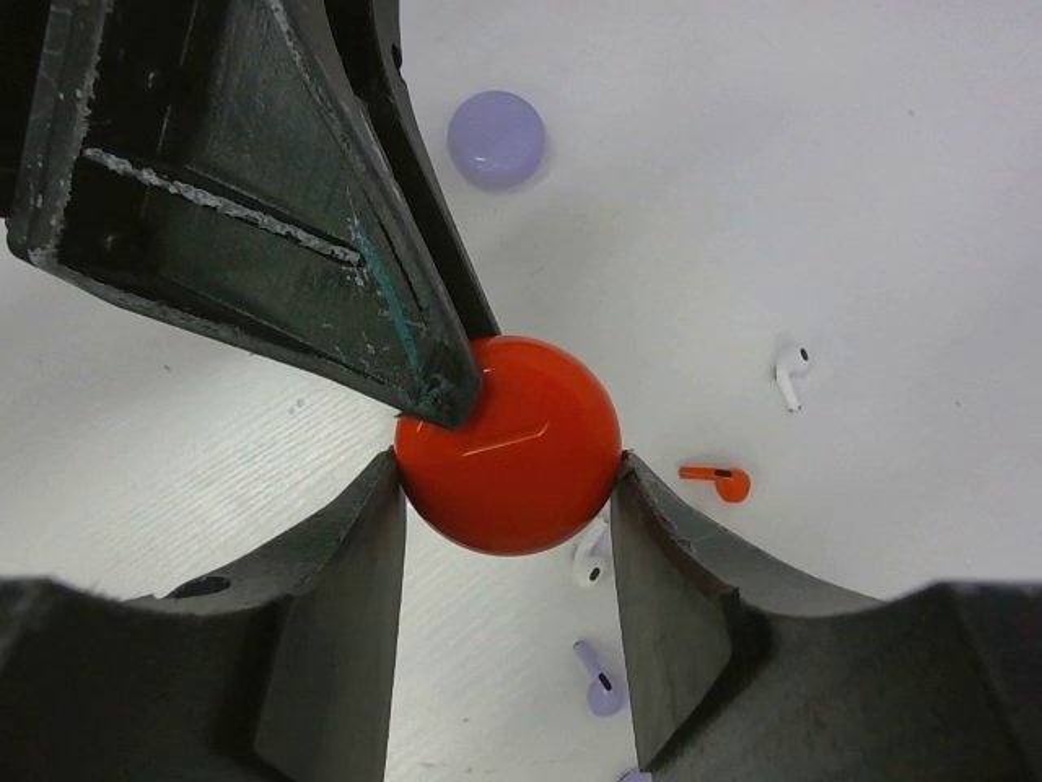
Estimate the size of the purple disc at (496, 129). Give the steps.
Real span ≈ 4.9 cm
Edges: (496, 92), (496, 188)
Span in the image = 188 - 92 = 96 px
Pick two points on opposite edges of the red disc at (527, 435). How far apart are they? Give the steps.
Real span ≈ 4.6 cm
Edges: (438, 529), (589, 371)
Span in the image = √((589 - 438)² + (529 - 371)²) = 219 px
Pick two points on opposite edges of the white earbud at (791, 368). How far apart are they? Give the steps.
Real span ≈ 2.6 cm
Edges: (784, 398), (797, 346)
Span in the image = √((797 - 784)² + (398 - 346)²) = 54 px
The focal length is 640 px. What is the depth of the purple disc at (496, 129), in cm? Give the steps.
Distance from the camera = focal length × real span / span in the image = 640 × 4.9 / 96 = 32.7 cm
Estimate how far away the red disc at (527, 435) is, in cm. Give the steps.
Distance from the camera = focal length × real span / span in the image = 640 × 4.6 / 219 = 13.4 cm
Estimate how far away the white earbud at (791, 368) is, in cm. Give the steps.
Distance from the camera = focal length × real span / span in the image = 640 × 2.6 / 54 = 30.8 cm
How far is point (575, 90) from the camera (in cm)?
34.0
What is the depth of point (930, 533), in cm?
30.2
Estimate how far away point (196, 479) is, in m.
0.30
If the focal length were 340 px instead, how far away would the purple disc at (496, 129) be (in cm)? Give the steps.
Distance from the camera = focal length × real span / span in the image = 340 × 4.9 / 96 = 17.4 cm
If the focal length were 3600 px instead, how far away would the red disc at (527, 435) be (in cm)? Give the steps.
Distance from the camera = focal length × real span / span in the image = 3600 × 4.6 / 219 = 75.6 cm
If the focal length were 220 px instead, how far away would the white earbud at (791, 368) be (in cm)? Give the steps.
Distance from the camera = focal length × real span / span in the image = 220 × 2.6 / 54 = 10.6 cm
